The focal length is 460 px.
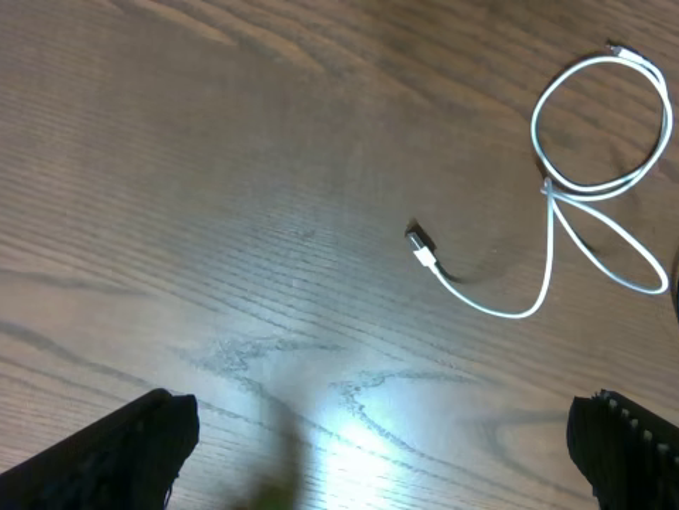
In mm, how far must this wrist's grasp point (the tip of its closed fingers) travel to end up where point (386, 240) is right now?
235

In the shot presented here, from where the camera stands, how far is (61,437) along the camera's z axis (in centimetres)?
37.0

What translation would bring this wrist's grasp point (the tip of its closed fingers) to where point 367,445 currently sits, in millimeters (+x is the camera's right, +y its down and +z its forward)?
(13, 114, 260)

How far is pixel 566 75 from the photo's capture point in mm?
292

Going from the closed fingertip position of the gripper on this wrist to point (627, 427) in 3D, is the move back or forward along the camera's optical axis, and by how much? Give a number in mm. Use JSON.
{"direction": "back", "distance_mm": 18}

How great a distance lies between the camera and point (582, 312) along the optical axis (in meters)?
0.32

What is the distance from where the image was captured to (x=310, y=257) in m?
0.33

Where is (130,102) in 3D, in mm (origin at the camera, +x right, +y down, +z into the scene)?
(-137, -101, 319)

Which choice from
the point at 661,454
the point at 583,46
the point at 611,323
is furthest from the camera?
the point at 611,323

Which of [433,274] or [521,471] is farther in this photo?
[521,471]

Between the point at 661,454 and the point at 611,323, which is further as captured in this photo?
the point at 611,323

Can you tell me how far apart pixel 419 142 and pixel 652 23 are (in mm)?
175

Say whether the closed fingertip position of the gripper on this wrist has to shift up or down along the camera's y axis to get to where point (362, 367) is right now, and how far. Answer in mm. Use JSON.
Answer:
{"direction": "down", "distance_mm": 50}

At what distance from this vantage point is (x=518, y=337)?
0.33m

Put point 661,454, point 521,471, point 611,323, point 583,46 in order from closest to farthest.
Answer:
point 661,454, point 583,46, point 611,323, point 521,471

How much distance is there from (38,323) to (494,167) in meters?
0.34

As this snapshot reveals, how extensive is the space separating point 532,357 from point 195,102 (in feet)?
0.98

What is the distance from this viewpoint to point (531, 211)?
313 millimetres

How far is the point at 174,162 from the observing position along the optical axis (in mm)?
324

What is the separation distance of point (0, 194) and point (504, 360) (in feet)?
1.23

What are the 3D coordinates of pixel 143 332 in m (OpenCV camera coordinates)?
(-0.141, 0.056, 0.349)

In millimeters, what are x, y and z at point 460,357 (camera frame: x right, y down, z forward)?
(91, 77, 337)

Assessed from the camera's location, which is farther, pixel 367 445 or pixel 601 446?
pixel 367 445

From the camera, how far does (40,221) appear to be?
33.9 centimetres

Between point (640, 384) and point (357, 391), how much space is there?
8.61 inches

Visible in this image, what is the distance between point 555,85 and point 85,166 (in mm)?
322

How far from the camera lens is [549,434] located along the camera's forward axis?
344mm
